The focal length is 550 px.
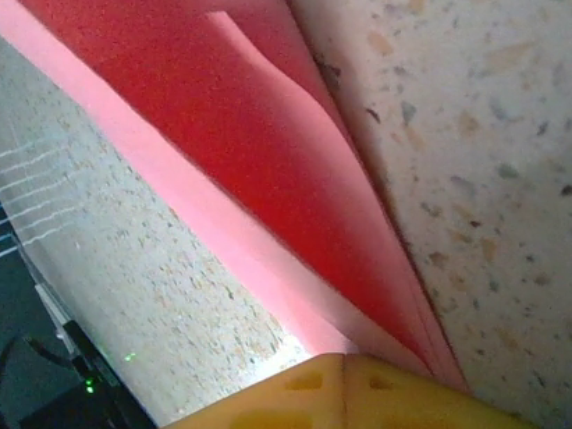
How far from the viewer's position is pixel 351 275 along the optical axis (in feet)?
0.242

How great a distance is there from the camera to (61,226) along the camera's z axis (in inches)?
12.14

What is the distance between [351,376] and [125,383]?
37.7 centimetres

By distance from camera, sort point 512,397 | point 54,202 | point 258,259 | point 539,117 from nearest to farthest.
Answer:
1. point 539,117
2. point 512,397
3. point 258,259
4. point 54,202

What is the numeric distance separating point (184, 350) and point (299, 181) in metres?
0.147

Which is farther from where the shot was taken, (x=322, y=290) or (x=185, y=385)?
(x=185, y=385)

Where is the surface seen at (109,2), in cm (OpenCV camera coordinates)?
(-2.2, -2.7, 7.0)

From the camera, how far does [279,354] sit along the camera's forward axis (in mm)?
125

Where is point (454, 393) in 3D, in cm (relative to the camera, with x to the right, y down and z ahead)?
(2.3, 2.5, 7.5)

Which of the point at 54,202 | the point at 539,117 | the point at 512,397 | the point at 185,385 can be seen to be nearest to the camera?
the point at 539,117

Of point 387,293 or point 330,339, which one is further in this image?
point 330,339

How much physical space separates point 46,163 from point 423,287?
0.735 feet

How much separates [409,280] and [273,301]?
0.126 ft

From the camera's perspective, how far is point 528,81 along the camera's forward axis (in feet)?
0.143

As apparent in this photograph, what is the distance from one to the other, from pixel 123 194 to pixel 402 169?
4.91 inches

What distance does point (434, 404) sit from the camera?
0.238 feet

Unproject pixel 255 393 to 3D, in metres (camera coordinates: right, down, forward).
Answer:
(-0.004, 0.025, 0.079)

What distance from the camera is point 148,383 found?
32.3 cm

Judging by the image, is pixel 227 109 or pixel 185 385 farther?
pixel 185 385

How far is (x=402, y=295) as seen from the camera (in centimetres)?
7.1

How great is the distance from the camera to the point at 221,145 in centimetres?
7.3

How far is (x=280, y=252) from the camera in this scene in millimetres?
80

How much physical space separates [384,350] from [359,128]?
0.035 m
